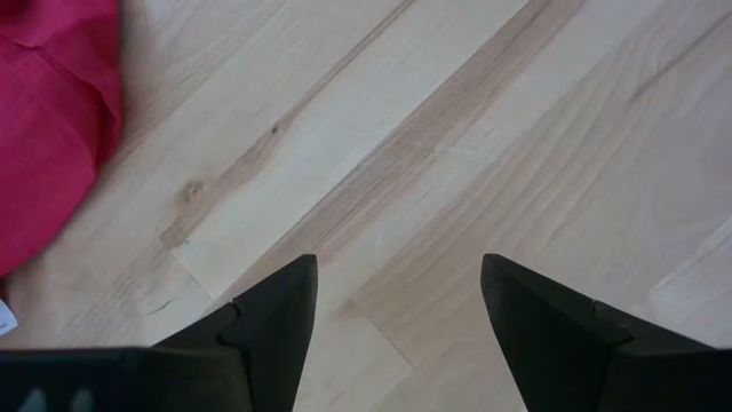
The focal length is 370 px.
Report fingertip-to-red cloth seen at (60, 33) range.
[a] 20.4cm
[b] 10.5cm
[c] 5.4cm
=> a
